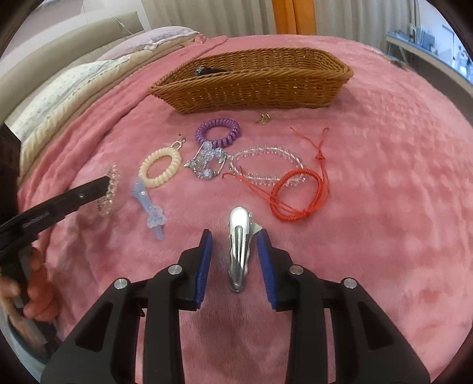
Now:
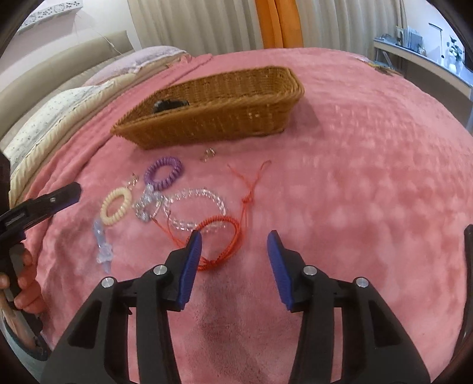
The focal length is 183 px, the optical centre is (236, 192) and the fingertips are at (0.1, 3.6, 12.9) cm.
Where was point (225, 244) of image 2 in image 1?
[310, 195]
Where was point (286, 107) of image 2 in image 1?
[339, 83]
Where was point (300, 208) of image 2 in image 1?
[362, 169]
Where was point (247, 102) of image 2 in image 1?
[307, 73]
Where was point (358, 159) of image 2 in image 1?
[395, 136]
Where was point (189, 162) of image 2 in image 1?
[245, 124]
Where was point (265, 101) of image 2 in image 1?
[324, 75]
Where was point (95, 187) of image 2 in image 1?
[126, 151]
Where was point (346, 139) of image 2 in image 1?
[383, 118]
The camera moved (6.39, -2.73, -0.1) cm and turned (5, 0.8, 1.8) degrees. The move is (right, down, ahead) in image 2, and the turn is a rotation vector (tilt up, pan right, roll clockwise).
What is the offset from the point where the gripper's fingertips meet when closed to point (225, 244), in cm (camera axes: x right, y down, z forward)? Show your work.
Match in image 1: (310, 195)
Lens distortion: small
Corrected for the turn = (310, 195) rotated by (-5, -0.8, -1.8) degrees = (308, 209)
Disparity in x = 308 - 225 = 83 px
Pixels from centre = 308 - 236 = 72 px
Depth = (focal length * move right - pixels from centre * move ahead) / disparity = (183 * 6.39 - 72 * (-0.1)) / 83 = (1169.37 - (-7.2)) / 83 = 1176.57 / 83 = 14.2 cm
Right of the camera ~ -0.9 cm
Down from the camera ~ 4.2 cm
Offset = (right, down, depth) - fingertips = (-0.9, 4.2, 14.2) - (0.1, 3.6, 12.9) = (-1.0, 0.6, 1.3) cm
Between the fingers? maybe
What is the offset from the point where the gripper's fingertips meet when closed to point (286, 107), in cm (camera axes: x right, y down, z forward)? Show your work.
Match in image 1: (339, 83)
Lens distortion: too large to triangulate
Depth by eye ~ 17.6 cm
Right of the camera ~ 5.4 cm
Down from the camera ~ -9.2 cm
Offset = (right, down, depth) - fingertips = (5.4, -9.2, 17.6) - (0.1, 3.6, 12.9) = (5.3, -12.8, 4.7) cm
Between the fingers? no
